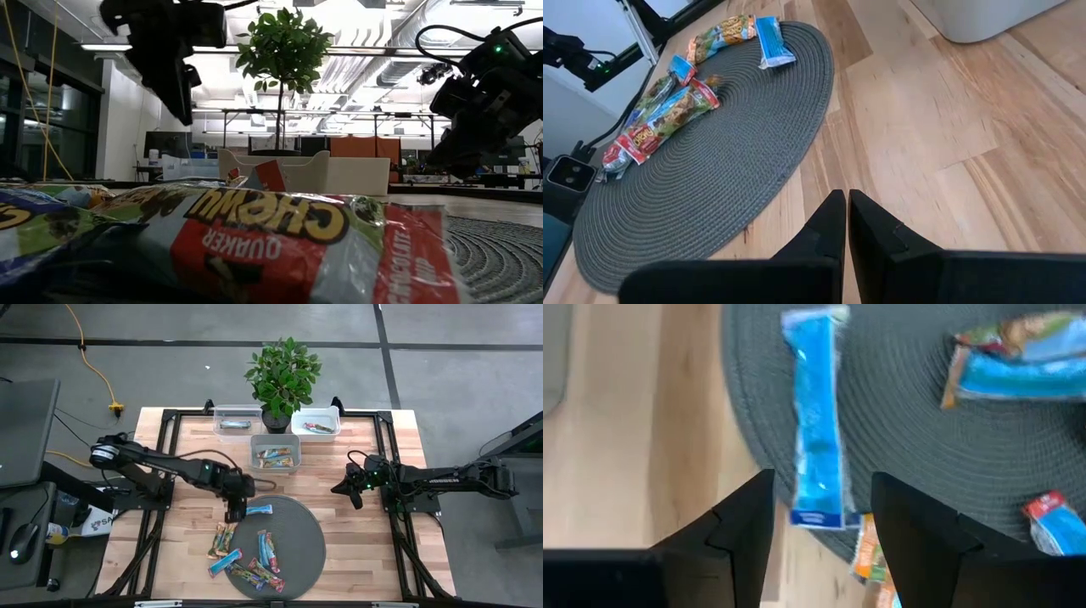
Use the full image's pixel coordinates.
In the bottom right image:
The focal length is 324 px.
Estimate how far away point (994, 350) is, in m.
0.19
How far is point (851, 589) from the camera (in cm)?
21.3
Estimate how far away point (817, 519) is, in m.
0.19
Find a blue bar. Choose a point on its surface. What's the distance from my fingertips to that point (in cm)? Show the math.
Where the fingertips would meet: pixel (830, 488), depth ~ 11.0 cm
Blue bar: pixel (816, 414), depth ~ 18.9 cm
Forward = object depth - fingertip depth = 18.9 - 11.0 = 7.9 cm
Right of the fingertips ~ -0.1 cm
Down from the fingertips ~ -2.9 cm
Distance = sqrt(forward**2 + right**2 + down**2) = sqrt(7.9**2 + (-0.1)**2 + (-2.9)**2) = 8.4 cm
